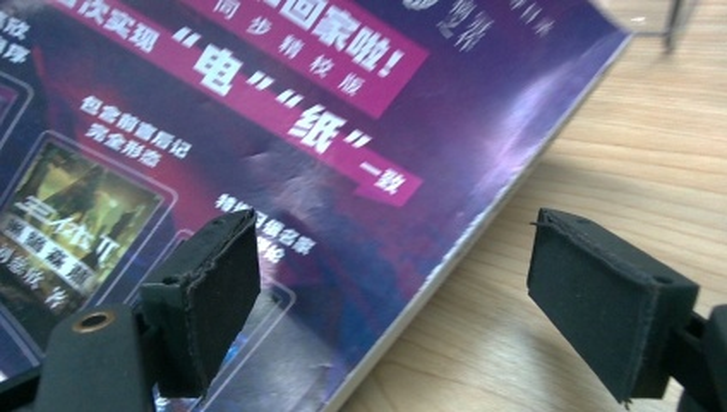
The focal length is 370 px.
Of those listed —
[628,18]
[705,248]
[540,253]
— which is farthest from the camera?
[628,18]

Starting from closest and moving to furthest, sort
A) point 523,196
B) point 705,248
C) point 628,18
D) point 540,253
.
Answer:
point 540,253 → point 705,248 → point 523,196 → point 628,18

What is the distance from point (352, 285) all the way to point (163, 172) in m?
0.07

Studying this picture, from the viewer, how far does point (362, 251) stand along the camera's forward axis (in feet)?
0.39

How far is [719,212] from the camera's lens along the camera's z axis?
11.8 centimetres

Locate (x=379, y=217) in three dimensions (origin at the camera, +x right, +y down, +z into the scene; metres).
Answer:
(0.005, 0.004, 0.119)

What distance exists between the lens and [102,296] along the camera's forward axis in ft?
0.39

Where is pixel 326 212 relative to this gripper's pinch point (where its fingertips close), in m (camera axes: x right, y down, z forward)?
(-0.020, -0.004, 0.008)

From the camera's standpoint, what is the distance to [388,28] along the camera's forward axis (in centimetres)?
12.3

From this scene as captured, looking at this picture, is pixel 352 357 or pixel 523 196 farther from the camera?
pixel 523 196

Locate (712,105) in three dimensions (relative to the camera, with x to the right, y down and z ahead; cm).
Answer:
(13.3, -3.8, 14.1)

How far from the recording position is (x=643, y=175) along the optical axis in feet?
0.44

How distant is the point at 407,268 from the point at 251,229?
0.167 feet

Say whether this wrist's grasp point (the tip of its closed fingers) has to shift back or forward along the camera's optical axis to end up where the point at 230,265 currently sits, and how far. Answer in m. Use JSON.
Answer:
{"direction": "back", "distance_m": 0.035}

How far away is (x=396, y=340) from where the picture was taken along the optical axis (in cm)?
12.9

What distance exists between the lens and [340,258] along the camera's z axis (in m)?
0.12

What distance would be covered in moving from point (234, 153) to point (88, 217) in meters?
0.05

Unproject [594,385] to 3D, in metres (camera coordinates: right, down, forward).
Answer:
(0.064, 0.050, 0.102)

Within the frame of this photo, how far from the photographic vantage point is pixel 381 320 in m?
0.11

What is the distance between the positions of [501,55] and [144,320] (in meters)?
0.12

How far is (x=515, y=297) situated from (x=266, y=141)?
0.318ft

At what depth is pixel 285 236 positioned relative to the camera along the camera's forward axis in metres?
0.12

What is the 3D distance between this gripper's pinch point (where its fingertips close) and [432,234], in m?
0.01

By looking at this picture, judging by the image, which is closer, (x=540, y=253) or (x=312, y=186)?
(x=540, y=253)

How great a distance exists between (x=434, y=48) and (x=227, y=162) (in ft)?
0.26

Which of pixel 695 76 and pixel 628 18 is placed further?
pixel 628 18

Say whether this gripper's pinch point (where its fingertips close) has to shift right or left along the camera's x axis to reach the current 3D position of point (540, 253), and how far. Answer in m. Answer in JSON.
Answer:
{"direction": "right", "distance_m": 0.033}
